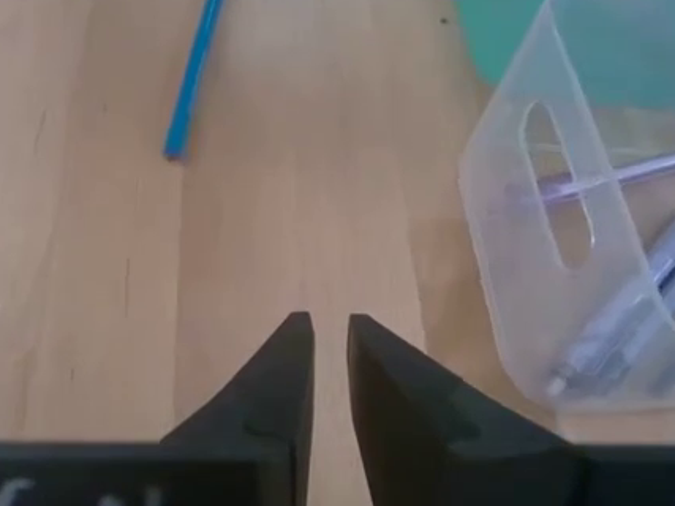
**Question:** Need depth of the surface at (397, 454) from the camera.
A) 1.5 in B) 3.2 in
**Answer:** B)

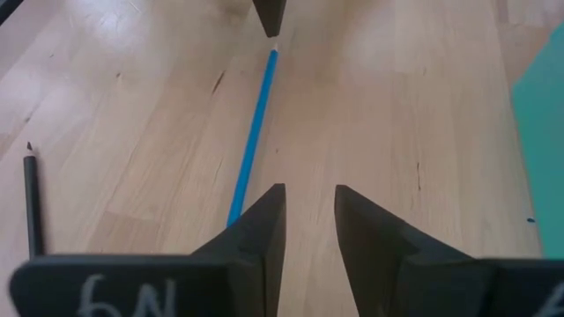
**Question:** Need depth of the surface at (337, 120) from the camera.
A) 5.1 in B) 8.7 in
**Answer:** B)

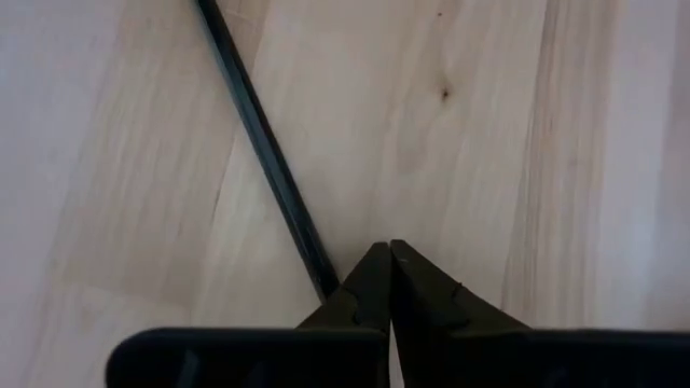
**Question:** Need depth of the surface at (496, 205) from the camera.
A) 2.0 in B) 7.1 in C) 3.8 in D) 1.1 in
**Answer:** C)

